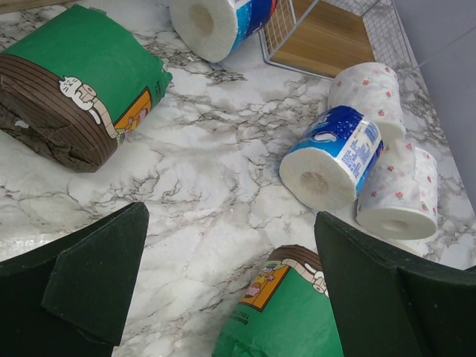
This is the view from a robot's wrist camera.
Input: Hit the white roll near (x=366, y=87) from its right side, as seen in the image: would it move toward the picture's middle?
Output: yes
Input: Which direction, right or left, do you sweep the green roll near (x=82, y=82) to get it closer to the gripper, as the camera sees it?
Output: right
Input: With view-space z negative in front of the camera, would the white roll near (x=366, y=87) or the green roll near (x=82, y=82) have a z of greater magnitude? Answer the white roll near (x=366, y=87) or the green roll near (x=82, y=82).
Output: the white roll
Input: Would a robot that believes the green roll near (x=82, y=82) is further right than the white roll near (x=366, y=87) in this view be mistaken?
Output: yes
